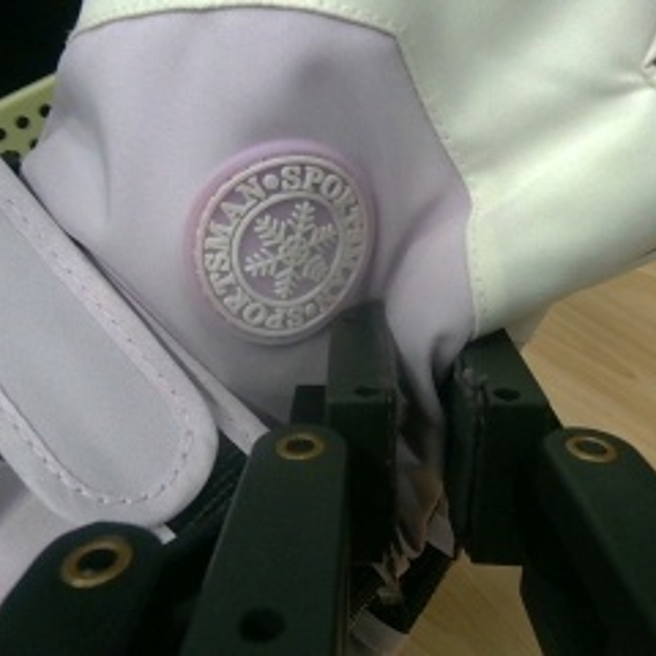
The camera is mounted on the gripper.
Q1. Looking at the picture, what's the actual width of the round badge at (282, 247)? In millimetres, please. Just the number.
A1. 25

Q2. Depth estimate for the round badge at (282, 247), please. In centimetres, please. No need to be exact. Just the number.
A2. 8

